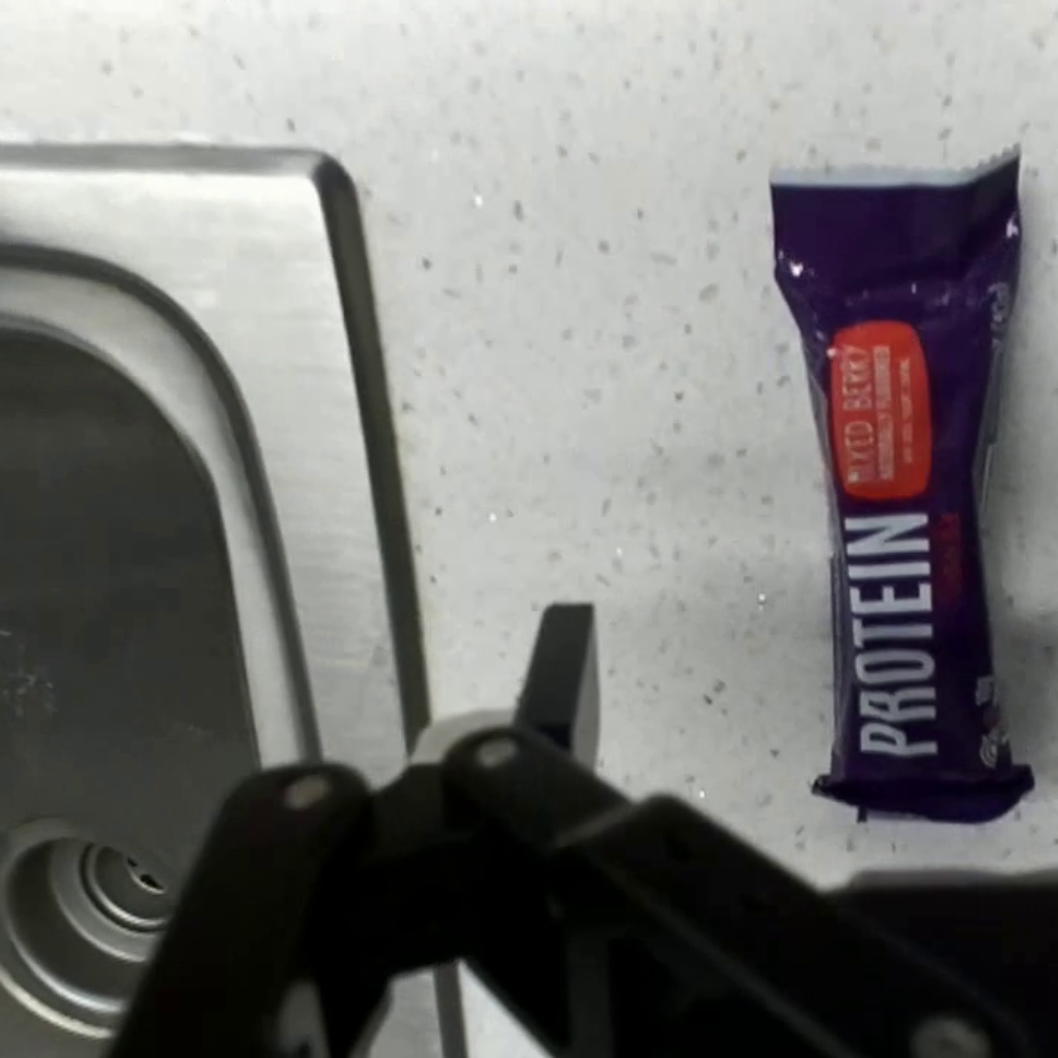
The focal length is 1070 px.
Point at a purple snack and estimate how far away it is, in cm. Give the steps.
Position in the image: (913, 506)
Edge pixels: (894, 173), (924, 817)
Size in the image = √((924 − 894)² + (817 − 173)²) = 645 px
Physical size ≈ 14.0 cm
Depth = focal length × physical size ÷ size in the image = 1070 × 14.0 ÷ 645 = 23.2 cm
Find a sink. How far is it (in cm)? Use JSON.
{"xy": [299, 369], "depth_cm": 24.5}
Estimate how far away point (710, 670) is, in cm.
25.8
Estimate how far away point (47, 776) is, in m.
0.456
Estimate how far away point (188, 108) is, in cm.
23.3
